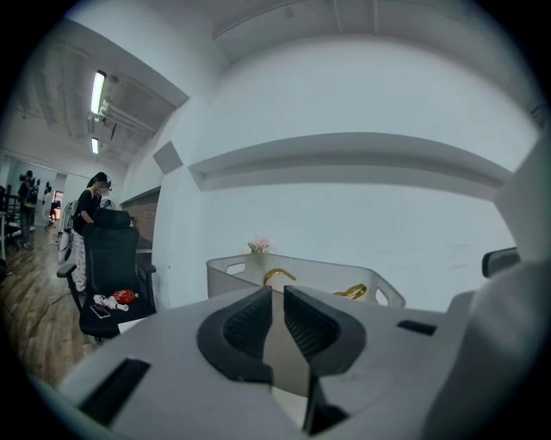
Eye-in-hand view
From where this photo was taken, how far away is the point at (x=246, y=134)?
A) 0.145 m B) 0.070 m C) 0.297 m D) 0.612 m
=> D
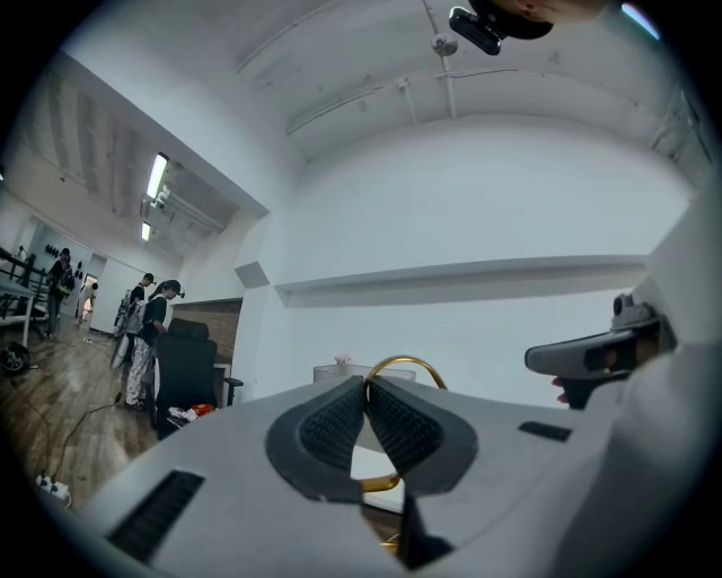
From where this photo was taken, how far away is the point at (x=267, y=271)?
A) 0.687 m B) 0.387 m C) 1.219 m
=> C
